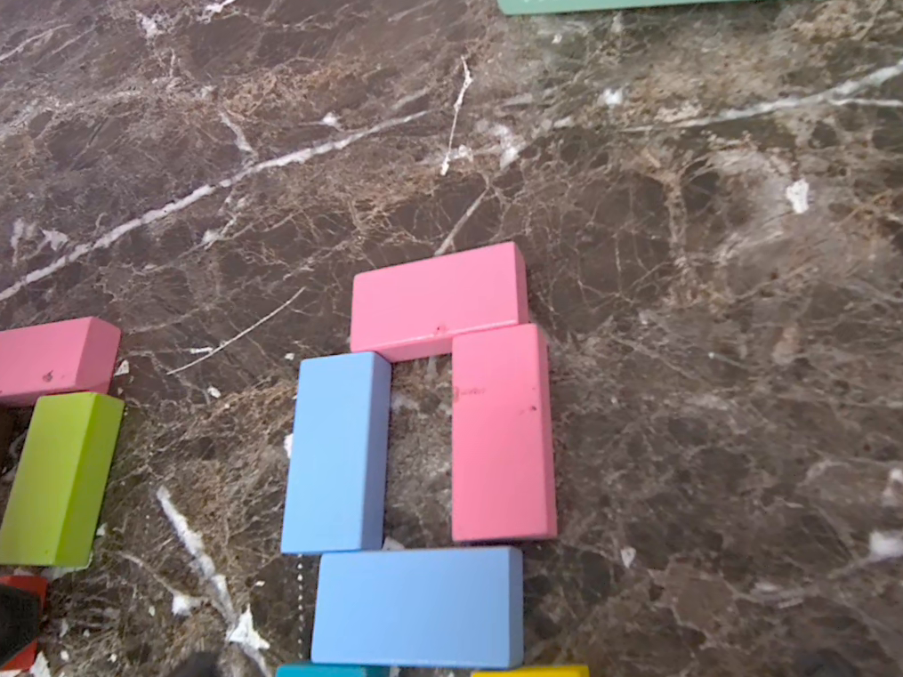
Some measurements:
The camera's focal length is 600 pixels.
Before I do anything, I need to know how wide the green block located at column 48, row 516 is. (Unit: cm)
3.4

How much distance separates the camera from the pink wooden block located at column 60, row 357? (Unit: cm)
24.5

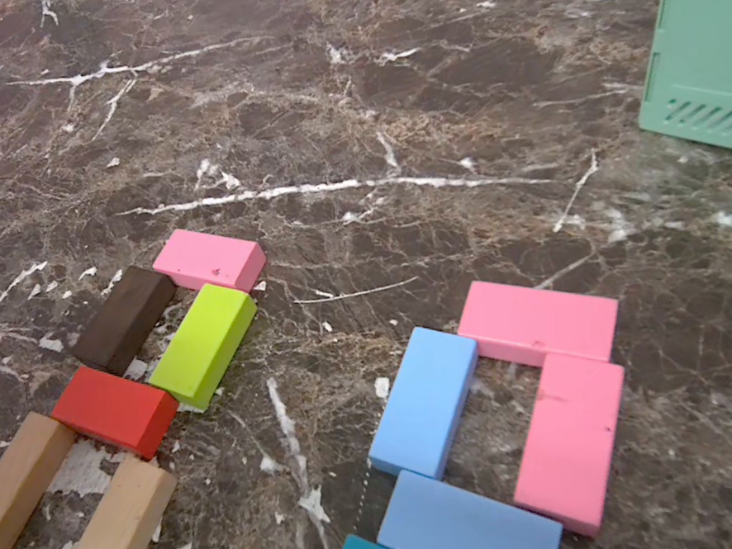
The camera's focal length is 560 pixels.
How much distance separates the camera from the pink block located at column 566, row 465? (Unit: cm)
20.3

